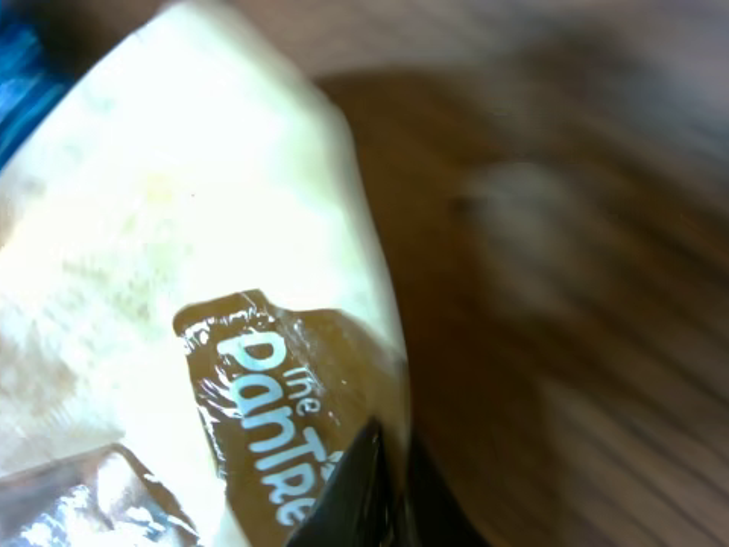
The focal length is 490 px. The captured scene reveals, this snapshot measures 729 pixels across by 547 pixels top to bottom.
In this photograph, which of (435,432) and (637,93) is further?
(435,432)

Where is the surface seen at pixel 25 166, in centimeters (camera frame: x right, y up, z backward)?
(-8.2, 2.6, -12.2)

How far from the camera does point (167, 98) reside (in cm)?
11.7

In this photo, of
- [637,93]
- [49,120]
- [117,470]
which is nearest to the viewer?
[637,93]

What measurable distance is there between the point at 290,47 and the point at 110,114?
46 mm

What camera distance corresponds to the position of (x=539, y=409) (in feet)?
0.361

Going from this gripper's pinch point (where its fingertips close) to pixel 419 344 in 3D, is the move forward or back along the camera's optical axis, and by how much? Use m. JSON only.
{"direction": "forward", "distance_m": 0.022}

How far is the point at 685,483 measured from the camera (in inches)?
4.02

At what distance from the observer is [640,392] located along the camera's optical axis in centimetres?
10.1

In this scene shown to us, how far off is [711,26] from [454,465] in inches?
4.17

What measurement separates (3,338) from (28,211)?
3.9cm

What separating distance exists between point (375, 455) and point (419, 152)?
0.063 meters

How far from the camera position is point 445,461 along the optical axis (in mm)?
121

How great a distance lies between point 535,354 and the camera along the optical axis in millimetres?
108

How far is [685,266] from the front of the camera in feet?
0.305

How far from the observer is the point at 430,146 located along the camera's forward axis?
0.105 m

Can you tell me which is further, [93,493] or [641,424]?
[93,493]

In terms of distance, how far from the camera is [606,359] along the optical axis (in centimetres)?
10.2

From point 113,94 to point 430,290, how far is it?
8.8 cm

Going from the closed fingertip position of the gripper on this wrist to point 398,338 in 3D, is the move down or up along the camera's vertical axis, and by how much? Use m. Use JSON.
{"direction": "up", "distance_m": 0.019}

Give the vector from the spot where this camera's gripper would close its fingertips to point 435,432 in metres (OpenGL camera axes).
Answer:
(0.013, -0.005, -0.026)

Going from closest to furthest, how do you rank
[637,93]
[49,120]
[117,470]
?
[637,93], [49,120], [117,470]

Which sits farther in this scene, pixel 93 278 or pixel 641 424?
pixel 93 278

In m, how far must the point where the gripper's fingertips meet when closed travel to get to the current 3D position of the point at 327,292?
0.039

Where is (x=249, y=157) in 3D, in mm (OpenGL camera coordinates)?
(-26, 27, -115)

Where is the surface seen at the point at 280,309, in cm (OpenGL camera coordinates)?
(-2.0, -0.8, -11.8)
